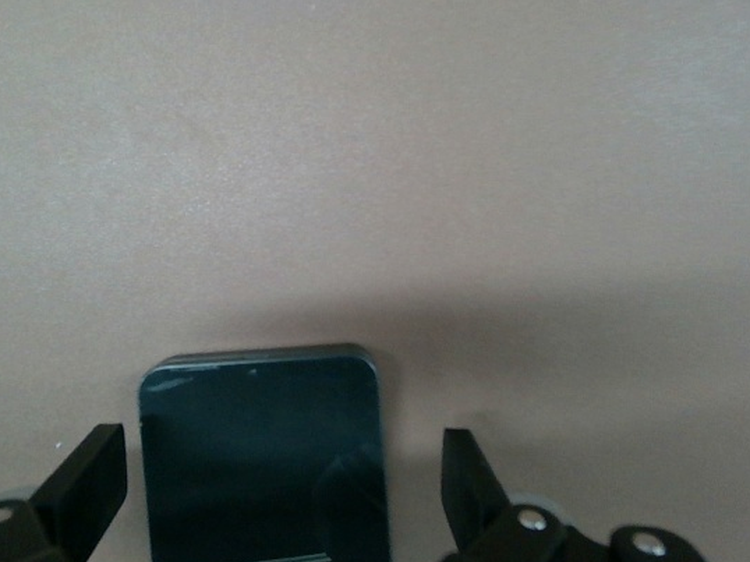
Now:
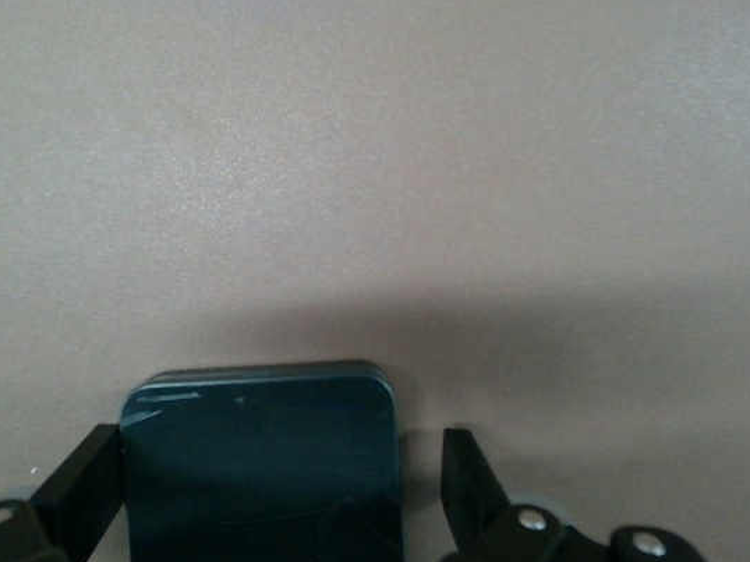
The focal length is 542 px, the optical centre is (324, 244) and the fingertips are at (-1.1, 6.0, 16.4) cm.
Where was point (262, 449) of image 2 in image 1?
[263, 421]
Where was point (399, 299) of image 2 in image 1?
[383, 289]
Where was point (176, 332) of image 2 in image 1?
[185, 321]
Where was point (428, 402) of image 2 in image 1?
[411, 380]
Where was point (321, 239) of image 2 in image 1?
[313, 236]
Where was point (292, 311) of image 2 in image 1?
[288, 301]
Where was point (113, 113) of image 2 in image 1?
[126, 125]
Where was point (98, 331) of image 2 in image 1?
[115, 320]
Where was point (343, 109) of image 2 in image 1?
[332, 121]
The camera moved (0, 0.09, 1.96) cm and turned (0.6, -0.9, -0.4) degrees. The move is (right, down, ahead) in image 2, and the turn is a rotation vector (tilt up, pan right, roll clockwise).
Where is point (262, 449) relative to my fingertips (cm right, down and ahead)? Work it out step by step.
Same point in image 1: (263, 421)
Lens distortion: small
Corrected for the turn = (263, 421) rotated by (-0.6, 0.9, 0.4) degrees = (270, 427)
Disparity in y = 427 - 449 = -22 px
Pixels from centre = 427 - 244 = 183 px
Depth = (focal length · move down - pixels from centre · move ahead) / disparity = (542 · 0.09 - 183 · 1.96) / (-22) = (48.78 - 358.68) / (-22) = -309.9 / (-22) = 14.1 cm
Right of the camera = (x - centre x) · depth / focal length = (262 - 324) · 14.1 / 542 = -1.6 cm
Down from the camera = (y - centre y) · depth / focal length = (449 - 244) · 14.1 / 542 = 5.3 cm
From the fingertips = (right, down, depth) - fingertips = (-1.6, 5.3, 14.1) - (-1.1, 6.0, 16.4) = (-0.5, -0.7, -2.3) cm
If I closed now, would that point be between the fingertips? yes
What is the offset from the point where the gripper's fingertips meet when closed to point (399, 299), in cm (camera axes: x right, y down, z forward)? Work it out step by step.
Same point in image 1: (383, 289)
Lens distortion: small
Corrected for the turn = (383, 289) rotated by (-0.6, 0.9, 0.4) degrees = (391, 295)
Disparity in x = 391 - 399 = -8 px, too small to triangulate
Estimated depth ≈ 15.2 cm
Right of the camera = (x - centre x) · depth / focal length = (399 - 324) · 15.2 / 542 = 2.1 cm
Down from the camera = (y - centre y) · depth / focal length = (299 - 244) · 15.2 / 542 = 1.5 cm
From the fingertips = (right, down, depth) - fingertips = (2.1, 1.5, 15.2) - (-1.1, 6.0, 16.4) = (3.2, -4.5, -1.2) cm
If I closed now, would that point be between the fingertips? no
